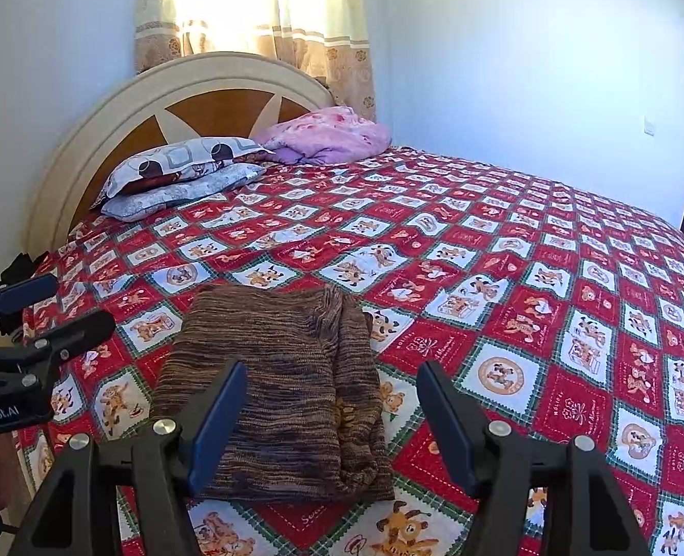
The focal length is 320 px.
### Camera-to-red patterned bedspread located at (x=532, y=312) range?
~374 millimeters

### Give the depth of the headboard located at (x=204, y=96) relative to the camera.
~1083 millimeters

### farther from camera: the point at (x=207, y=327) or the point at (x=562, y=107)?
the point at (x=562, y=107)

